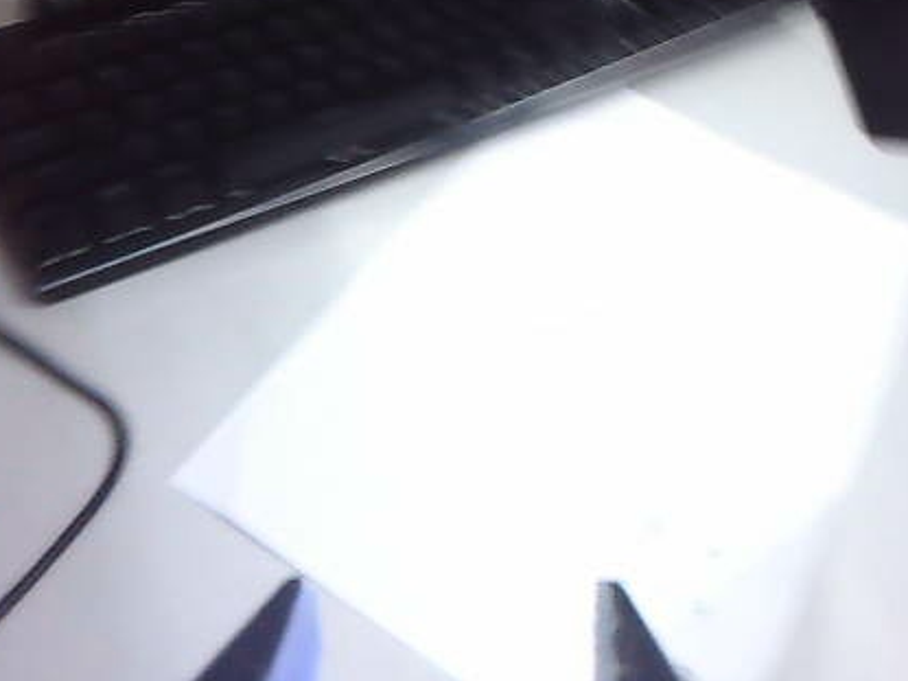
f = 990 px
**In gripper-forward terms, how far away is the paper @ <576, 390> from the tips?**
about 0.247m

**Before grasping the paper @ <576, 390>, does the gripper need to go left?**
nope

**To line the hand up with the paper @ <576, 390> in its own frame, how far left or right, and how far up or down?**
0.017m right, 0.182m down

